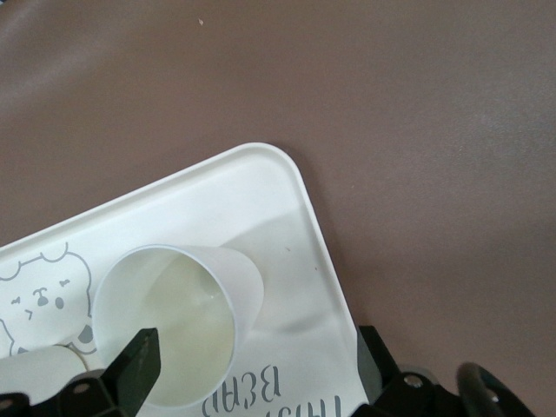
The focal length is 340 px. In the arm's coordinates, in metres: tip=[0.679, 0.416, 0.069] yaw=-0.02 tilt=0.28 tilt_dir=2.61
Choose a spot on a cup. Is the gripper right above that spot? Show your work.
Cup: at (195, 293)
Spot straight below the gripper: (287, 299)
Error right in the image ≈ -0.062 m
Error up in the image ≈ 0.005 m
Image right, in the arm's axes = (cos(yaw), sin(yaw)) = (cos(-0.02), sin(-0.02)) = (1.000, -0.020)
Image up, in the arm's axes = (-sin(yaw), cos(yaw)) = (0.020, 1.000)
Move = error right × image right + error up × image up = -0.062 × (1.000, -0.020) + 0.005 × (0.020, 1.000) = (-0.062, 0.006) m
New position = tip + move = (0.679, 0.416) + (-0.062, 0.006) = (0.617, 0.422) m
Length of the move = √((-0.062)² + 0.006²) = 0.062 m
Lined up (within 0.02 m)? 0.062 ≥ 0.02, so no
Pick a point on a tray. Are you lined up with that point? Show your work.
Tray: at (241, 200)
Spot straight below the gripper: (287, 299)
Error right in the image ≈ -0.031 m
Error up in the image ≈ 0.068 m
Image right, in the arm's axes = (cos(yaw), sin(yaw)) = (cos(-0.02), sin(-0.02)) = (1.000, -0.020)
Image up, in the arm's axes = (-sin(yaw), cos(yaw)) = (0.020, 1.000)
Move = error right × image right + error up × image up = -0.031 × (1.000, -0.020) + 0.068 × (0.020, 1.000) = (-0.030, 0.069) m
New position = tip + move = (0.679, 0.416) + (-0.030, 0.069) = (0.649, 0.485) m
Length of the move = √((-0.030)² + 0.069²) = 0.075 m
Lined up (within 0.02 m)? 0.075 ≥ 0.02, so no
